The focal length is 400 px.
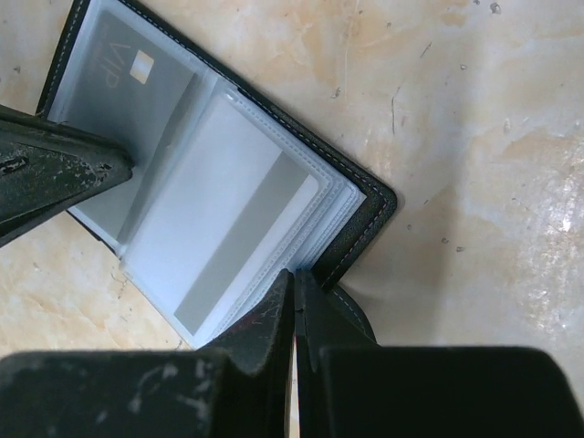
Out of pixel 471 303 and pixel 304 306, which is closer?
pixel 304 306

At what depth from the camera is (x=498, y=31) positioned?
117 mm

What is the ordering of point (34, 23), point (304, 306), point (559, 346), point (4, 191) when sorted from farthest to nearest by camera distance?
1. point (34, 23)
2. point (4, 191)
3. point (559, 346)
4. point (304, 306)

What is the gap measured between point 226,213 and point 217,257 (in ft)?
0.063

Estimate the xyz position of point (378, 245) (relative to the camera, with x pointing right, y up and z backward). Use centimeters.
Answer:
(3.2, -1.0, -14.3)

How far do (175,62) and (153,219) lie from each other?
0.217ft

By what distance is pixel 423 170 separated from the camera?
132mm

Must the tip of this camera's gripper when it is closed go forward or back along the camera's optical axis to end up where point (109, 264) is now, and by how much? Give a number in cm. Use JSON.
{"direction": "forward", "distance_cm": 4.9}

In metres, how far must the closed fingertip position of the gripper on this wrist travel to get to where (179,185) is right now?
0.063

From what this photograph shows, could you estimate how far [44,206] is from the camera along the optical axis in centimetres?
15.6

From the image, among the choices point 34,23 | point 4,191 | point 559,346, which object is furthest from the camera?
point 34,23

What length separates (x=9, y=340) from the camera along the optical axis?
0.241m

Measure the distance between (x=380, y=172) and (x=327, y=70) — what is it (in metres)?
0.041

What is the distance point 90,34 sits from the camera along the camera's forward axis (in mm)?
174

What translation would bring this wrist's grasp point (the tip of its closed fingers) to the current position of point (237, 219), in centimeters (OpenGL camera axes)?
(-2.4, 2.1, -0.9)

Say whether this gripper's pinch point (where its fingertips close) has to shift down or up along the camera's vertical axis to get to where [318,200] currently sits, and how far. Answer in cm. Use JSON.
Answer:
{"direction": "up", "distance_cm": 2.8}

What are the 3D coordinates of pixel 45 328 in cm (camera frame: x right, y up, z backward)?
(-13.9, -6.2, -22.6)

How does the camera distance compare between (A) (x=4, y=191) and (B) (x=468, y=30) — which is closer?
(B) (x=468, y=30)

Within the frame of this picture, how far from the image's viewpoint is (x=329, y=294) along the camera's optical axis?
0.493 ft

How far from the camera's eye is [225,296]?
16.6 cm

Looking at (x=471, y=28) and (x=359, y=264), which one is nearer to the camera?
(x=471, y=28)

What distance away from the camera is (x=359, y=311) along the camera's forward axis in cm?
14.9

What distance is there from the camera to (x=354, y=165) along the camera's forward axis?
0.140 m

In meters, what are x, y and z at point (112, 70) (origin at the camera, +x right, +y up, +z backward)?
(-0.076, 0.063, -0.171)

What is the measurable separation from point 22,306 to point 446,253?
0.233 metres

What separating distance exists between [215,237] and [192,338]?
49 mm

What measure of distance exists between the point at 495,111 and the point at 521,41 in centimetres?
2.1
